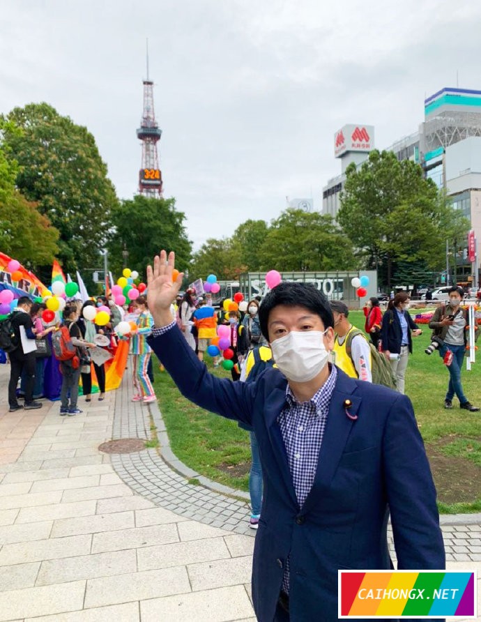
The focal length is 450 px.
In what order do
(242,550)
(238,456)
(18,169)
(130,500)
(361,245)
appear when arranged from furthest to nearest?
(361,245)
(18,169)
(238,456)
(130,500)
(242,550)

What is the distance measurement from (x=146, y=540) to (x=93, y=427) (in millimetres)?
3869

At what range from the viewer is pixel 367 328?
12.1 meters

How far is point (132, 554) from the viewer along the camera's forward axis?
3.70 metres

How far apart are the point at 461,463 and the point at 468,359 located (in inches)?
135

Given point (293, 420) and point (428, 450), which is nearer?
point (293, 420)

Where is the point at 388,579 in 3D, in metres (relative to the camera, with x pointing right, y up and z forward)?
(0.45, -0.82, 1.38)

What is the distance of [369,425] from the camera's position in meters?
1.49

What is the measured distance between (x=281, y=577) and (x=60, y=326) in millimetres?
7256

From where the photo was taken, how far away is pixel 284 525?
159 cm

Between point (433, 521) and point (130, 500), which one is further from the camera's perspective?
point (130, 500)

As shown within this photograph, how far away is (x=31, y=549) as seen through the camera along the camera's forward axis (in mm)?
3848

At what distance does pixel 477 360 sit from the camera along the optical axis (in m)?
12.9

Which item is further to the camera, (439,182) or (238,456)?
(439,182)

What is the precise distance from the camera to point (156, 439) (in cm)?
675

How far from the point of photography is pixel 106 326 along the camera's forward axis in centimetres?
1125

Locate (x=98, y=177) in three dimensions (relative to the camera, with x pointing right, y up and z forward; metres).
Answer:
(-10.15, 9.55, 32.53)

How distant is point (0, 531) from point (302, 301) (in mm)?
4005

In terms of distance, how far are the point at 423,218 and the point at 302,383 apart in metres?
43.5

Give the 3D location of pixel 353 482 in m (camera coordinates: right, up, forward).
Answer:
(0.36, -0.55, 1.46)

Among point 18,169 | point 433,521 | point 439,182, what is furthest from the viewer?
point 439,182

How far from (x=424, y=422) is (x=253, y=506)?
4.06 metres

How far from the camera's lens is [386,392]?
60.8 inches
